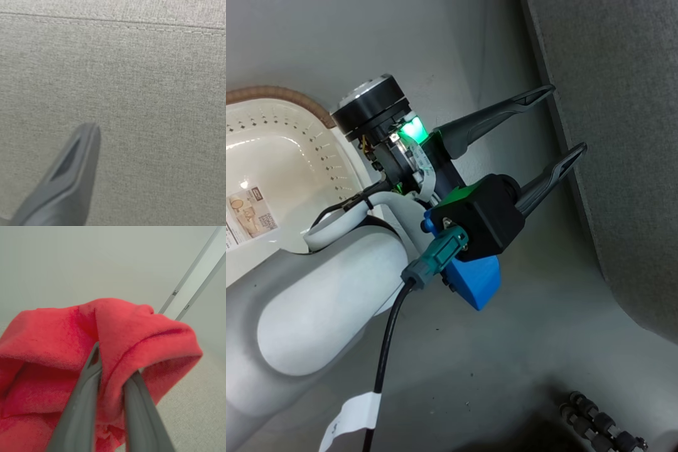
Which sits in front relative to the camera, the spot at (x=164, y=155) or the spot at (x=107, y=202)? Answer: the spot at (x=164, y=155)
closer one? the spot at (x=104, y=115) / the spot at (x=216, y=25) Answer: the spot at (x=216, y=25)
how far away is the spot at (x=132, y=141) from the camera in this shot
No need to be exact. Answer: 26 centimetres
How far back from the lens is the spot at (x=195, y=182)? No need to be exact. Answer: 26 centimetres
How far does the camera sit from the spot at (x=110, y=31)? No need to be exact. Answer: 25 centimetres
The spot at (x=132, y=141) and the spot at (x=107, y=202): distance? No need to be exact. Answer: 8 centimetres
